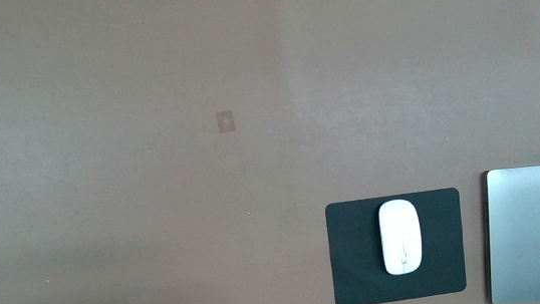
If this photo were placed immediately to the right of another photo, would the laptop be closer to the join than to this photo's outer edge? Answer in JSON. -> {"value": "no"}
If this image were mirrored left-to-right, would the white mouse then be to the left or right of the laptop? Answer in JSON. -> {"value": "right"}
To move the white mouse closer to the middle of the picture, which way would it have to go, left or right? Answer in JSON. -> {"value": "left"}
